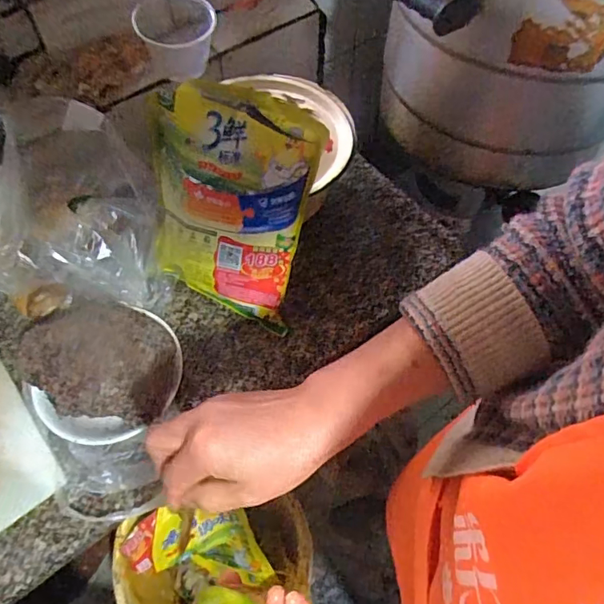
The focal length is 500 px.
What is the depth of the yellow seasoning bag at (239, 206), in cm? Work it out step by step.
Endpoints: (239, 84), (239, 314)
Physical size: about 27.8 cm
Size in the image = 314 - 84 = 230 px
Distance from the camera = focal length * physical size / size in the image = 500 * 27.8 / 230 = 60.4 cm
